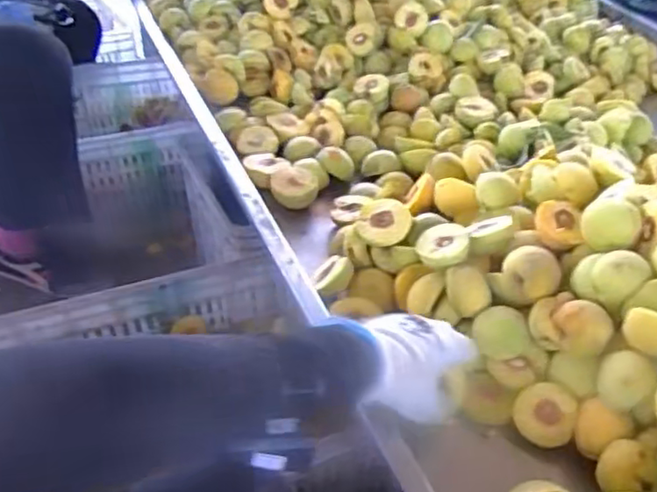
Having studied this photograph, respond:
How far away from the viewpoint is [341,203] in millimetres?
830

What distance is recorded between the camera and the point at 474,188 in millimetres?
758

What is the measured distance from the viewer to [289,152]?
92.7cm

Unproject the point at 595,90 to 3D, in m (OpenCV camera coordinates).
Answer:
(0.498, -0.288, 1.132)

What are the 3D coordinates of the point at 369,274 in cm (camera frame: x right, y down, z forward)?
(4.8, 3.4, 69.8)

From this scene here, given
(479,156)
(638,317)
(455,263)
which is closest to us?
(638,317)

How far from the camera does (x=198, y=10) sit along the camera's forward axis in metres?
1.212

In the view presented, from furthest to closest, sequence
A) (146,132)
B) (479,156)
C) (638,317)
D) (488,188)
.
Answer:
(146,132), (479,156), (488,188), (638,317)

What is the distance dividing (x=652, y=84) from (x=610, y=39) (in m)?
0.138

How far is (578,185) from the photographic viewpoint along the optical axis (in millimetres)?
700

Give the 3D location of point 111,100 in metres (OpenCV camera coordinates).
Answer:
(-0.511, -0.342, 1.553)

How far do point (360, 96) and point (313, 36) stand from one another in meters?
0.227

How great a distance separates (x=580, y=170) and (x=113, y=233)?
1044 millimetres

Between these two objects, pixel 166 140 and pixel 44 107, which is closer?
pixel 44 107

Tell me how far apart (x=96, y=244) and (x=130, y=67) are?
1.439 feet

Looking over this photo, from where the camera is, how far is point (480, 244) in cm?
67.5

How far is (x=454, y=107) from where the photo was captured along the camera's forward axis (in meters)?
1.023

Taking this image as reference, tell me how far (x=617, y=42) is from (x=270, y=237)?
0.980 meters

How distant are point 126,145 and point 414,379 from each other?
3.142ft

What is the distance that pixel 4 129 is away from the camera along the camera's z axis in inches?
45.41

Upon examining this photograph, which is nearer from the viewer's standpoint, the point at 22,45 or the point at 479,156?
the point at 479,156

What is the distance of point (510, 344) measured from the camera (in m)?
0.605
